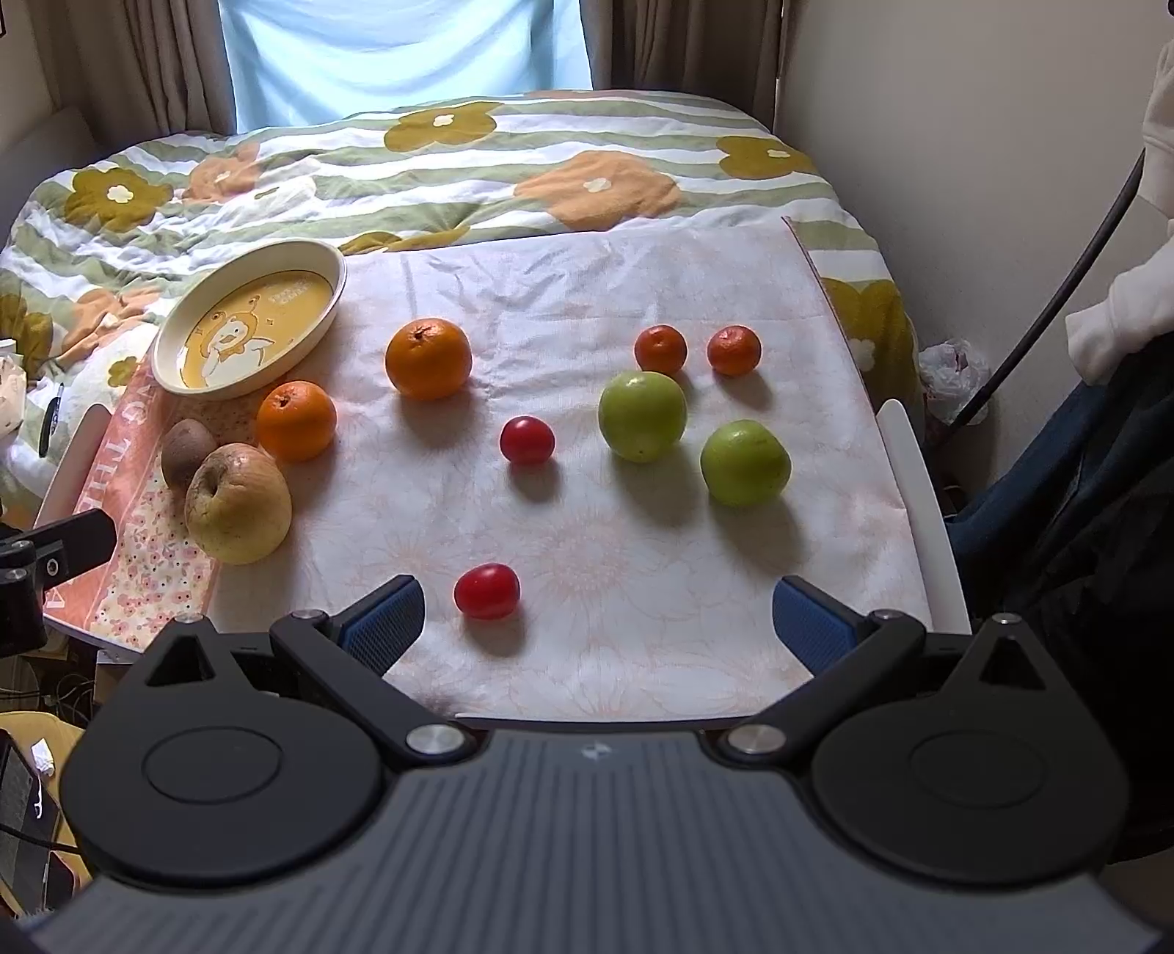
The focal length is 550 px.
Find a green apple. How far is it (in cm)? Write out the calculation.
Position in the image: (642, 405)
Endpoints: (642, 371), (642, 462)
Apparent span = 462 - 371 = 91 px
Real span ~ 5.4 cm
Depth = focal length * real span / apparent span = 550 * 5.4 / 91 = 32.6 cm
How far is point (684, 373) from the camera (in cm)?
39.0
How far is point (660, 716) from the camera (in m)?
0.249
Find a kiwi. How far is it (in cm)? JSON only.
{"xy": [189, 442], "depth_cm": 30.8}
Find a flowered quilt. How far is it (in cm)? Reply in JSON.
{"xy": [499, 177], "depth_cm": 91.9}
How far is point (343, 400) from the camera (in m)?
0.371
